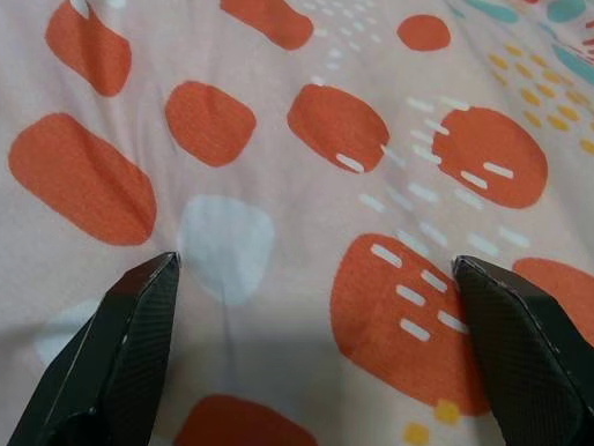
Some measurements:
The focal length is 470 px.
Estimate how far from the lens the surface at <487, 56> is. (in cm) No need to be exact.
Approx. 16 cm.
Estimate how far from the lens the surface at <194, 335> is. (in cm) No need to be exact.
Approx. 10 cm.
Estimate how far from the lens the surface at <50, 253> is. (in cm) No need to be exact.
Approx. 10 cm.
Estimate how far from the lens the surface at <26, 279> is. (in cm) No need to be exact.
Approx. 10 cm.
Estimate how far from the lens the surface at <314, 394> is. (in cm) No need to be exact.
Approx. 10 cm.
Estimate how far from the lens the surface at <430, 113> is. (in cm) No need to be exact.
Approx. 14 cm.
